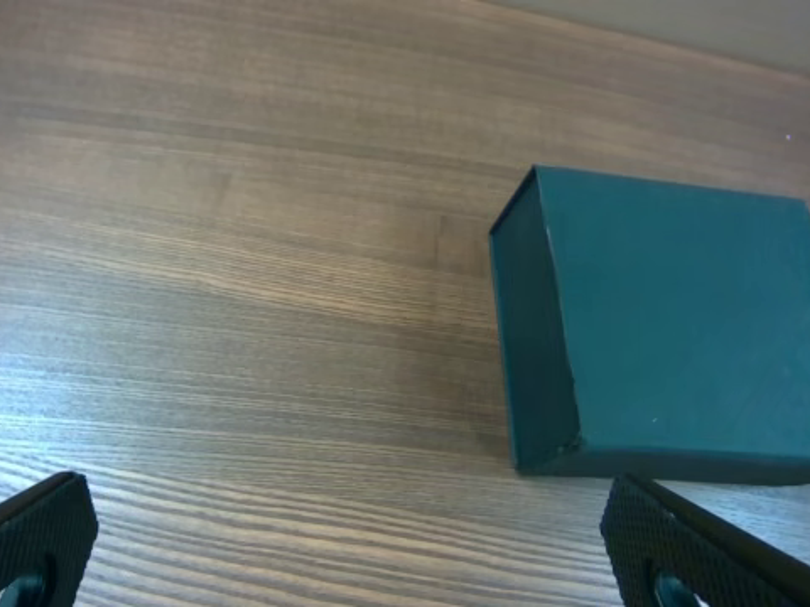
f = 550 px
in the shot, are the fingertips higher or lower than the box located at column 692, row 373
lower
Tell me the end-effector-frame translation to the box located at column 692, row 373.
right: 7.4 in, down: 3.7 in and forward: 7.2 in
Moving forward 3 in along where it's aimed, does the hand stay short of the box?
yes
